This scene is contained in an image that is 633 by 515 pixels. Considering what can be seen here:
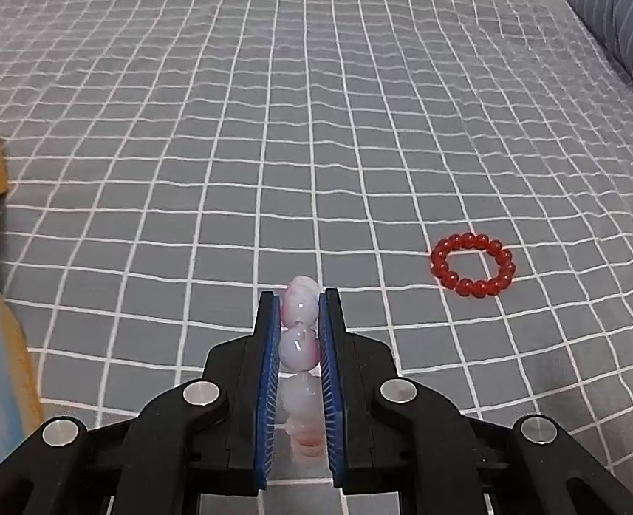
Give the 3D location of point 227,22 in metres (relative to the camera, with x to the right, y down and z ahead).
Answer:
(-0.140, -0.368, 0.638)

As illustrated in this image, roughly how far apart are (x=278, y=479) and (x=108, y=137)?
0.377 metres

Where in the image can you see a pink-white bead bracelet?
(302,343)

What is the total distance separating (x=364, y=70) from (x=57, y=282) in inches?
18.58

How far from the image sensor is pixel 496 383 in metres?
0.303

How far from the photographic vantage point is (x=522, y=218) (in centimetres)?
42.9

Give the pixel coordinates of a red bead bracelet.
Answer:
[472, 265]

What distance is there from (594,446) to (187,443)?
323 mm

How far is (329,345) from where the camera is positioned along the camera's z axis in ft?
0.316

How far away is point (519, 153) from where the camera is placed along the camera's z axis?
0.511 meters

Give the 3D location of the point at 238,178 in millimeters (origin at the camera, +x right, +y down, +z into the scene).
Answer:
(-73, -73, 414)

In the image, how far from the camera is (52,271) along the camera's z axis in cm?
31.2

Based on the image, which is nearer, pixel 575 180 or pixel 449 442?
pixel 449 442

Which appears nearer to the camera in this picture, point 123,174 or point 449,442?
point 449,442

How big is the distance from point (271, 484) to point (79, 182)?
1.043ft

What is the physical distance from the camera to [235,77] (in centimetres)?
53.9

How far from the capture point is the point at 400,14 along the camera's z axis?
2.342 feet

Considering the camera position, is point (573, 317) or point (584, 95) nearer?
point (573, 317)

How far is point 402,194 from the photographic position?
1.414 feet
